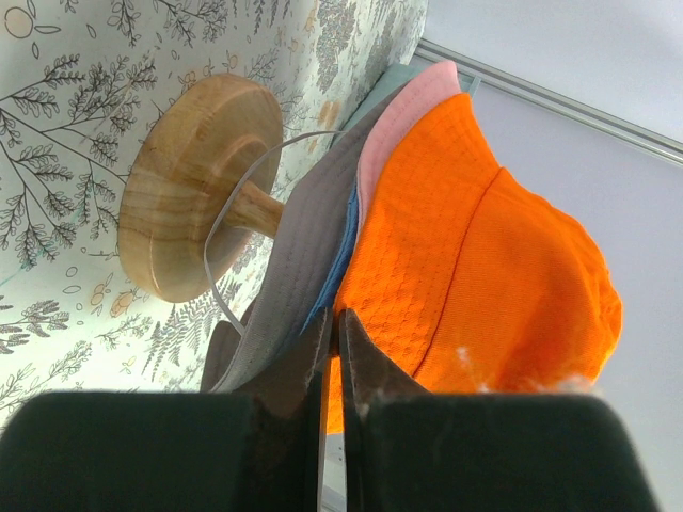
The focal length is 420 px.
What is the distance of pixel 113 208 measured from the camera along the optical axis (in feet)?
0.682

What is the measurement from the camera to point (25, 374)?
200 mm

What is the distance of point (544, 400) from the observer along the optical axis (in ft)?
0.112

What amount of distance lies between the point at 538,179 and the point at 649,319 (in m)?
0.374

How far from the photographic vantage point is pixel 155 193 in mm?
205

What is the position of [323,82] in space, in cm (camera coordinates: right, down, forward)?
(-2.1, -18.3, 42.3)

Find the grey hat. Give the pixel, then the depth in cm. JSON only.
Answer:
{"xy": [299, 245], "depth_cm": 16.4}

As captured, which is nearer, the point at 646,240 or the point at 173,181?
the point at 173,181

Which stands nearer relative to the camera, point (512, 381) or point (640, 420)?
point (512, 381)

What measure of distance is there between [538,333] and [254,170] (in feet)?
0.637

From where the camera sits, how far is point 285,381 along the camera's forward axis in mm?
83

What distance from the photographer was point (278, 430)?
0.146 ft

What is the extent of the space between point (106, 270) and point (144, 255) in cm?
2.3

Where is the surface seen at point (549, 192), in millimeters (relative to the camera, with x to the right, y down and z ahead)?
(442, -149, 891)

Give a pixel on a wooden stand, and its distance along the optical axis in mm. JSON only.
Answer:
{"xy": [187, 203], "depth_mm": 227}

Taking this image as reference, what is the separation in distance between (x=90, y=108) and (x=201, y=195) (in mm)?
75

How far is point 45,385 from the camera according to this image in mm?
218

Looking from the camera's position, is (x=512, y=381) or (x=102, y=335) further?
(x=102, y=335)

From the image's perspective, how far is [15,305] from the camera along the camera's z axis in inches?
6.94
